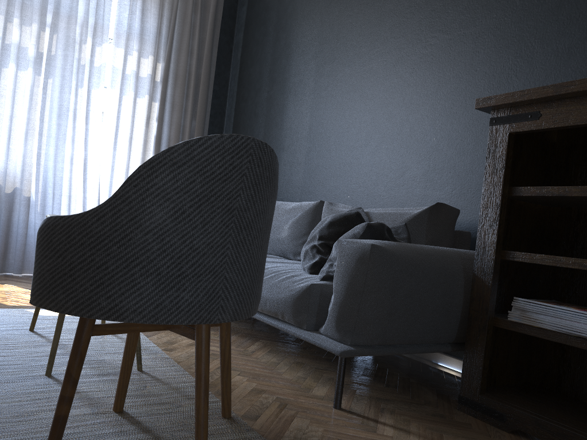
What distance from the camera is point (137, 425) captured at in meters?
1.43

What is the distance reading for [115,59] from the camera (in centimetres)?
433

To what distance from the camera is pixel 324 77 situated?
3.65m

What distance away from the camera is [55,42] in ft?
13.3

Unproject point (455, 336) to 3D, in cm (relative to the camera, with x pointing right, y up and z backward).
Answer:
(63, -42, -197)

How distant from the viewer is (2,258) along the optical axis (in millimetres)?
3938

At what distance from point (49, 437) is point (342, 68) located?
292 centimetres

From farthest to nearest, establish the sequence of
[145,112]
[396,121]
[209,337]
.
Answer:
[145,112], [396,121], [209,337]

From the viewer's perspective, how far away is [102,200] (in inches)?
171

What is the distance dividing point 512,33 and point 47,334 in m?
2.54

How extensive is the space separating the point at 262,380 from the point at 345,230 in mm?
712

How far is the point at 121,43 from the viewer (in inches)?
171

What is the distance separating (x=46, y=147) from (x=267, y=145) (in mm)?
3435

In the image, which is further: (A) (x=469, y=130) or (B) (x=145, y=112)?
(B) (x=145, y=112)

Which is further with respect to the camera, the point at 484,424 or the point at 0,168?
the point at 0,168

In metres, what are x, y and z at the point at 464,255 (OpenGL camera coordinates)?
(0.69, -0.11, -2.04)

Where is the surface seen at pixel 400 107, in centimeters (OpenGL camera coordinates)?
(62, 70, -295)

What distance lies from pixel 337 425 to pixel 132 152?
136 inches

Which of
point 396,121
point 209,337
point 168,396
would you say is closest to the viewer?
point 209,337

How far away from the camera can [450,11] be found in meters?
2.69

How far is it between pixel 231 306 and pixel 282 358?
1.18 m

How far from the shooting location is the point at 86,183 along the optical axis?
420 centimetres
